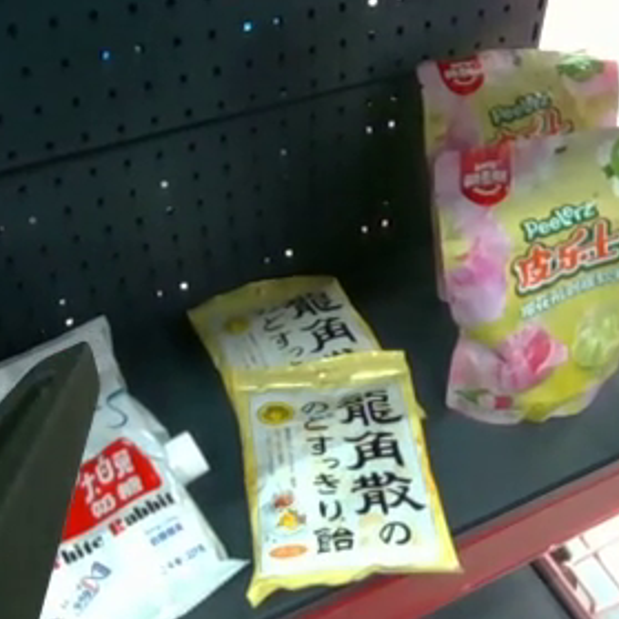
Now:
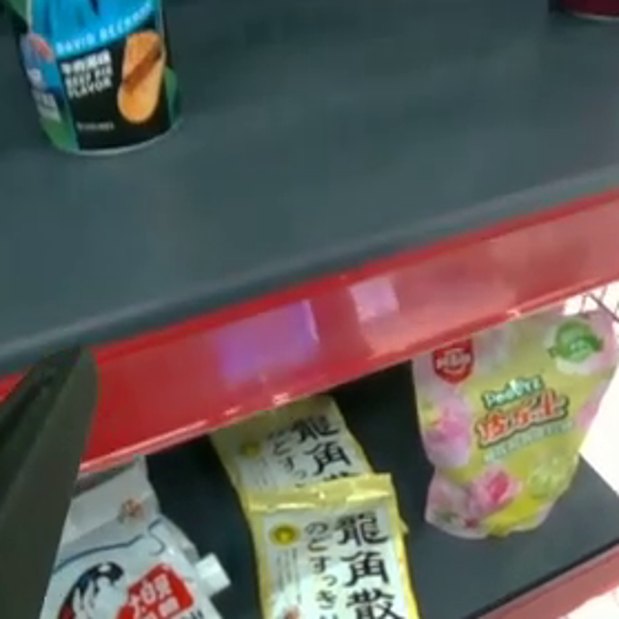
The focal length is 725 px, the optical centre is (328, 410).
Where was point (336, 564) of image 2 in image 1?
[338, 445]
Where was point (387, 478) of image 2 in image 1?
[399, 355]
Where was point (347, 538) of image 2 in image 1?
[352, 416]
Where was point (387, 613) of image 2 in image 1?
[402, 499]
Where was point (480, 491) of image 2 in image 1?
[515, 355]
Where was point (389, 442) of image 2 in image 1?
[401, 322]
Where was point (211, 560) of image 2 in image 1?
[185, 439]
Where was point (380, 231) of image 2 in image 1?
out of view
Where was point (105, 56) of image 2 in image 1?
out of view
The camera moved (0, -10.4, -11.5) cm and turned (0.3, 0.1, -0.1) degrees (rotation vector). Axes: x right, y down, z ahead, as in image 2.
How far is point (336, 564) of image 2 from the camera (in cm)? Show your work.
Match in image 1: (338, 445)
Lens distortion: small
With the camera's turn undone = (338, 445) rotated by (-0.3, -0.1, 0.1) degrees = (337, 449)
Parallax in y = 449 − 564 = -115 px
Pixels from centre = 449 − 410 = 39 px
Depth = (focal length × move down − pixels from centre × move ahead) / parallax = (725 × (-10.4) − 39 × (-11.5)) / (-115) = (-7540 − (-448.5)) / (-115) = -7091.5 / (-115) = 61.7 cm
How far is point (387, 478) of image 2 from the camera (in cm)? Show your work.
Match in image 1: (399, 355)
Lens distortion: small
With the camera's turn undone = (399, 355) rotated by (-0.3, -0.1, 0.1) degrees = (398, 359)
Parallax in y = 359 − 478 = -119 px
Pixels from centre = 359 − 410 = -51 px
Depth = (focal length × move down − pixels from centre × move ahead) / parallax = (725 × (-10.4) − (-51) × (-11.5)) / (-119) = (-7540 − 586.5) / (-119) = -8126.5 / (-119) = 68.3 cm
